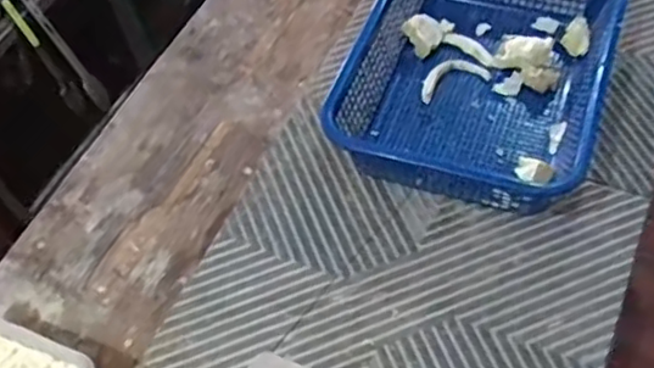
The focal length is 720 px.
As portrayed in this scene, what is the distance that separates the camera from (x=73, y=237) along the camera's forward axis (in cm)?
77.2

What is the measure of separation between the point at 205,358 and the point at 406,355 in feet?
0.611

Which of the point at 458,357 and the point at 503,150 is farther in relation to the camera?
the point at 503,150

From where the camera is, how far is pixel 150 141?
833 mm

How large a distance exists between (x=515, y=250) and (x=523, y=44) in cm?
24.3

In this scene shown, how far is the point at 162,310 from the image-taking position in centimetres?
71.6

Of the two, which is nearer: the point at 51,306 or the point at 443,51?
the point at 51,306

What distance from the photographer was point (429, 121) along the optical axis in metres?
0.800

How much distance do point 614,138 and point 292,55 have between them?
397 millimetres

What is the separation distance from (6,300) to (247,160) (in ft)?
0.918

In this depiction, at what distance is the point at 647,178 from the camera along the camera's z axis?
28.95 inches

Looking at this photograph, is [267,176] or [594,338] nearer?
[594,338]

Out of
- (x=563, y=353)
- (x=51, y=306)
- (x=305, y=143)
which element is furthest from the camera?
(x=305, y=143)

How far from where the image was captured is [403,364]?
649 mm

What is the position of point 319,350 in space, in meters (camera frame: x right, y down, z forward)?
(-0.005, 0.155, 0.665)

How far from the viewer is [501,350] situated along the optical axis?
646 mm

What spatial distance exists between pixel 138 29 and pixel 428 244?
44.27 inches

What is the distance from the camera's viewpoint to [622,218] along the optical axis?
2.354ft

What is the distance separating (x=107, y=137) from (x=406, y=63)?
0.352 m

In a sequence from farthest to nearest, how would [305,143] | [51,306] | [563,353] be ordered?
[305,143] > [51,306] > [563,353]

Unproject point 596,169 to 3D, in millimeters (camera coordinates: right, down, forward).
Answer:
(285, -14, 745)

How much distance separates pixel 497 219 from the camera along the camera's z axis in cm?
71.9

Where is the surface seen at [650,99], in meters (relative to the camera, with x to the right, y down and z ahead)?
(0.375, -0.097, 0.812)
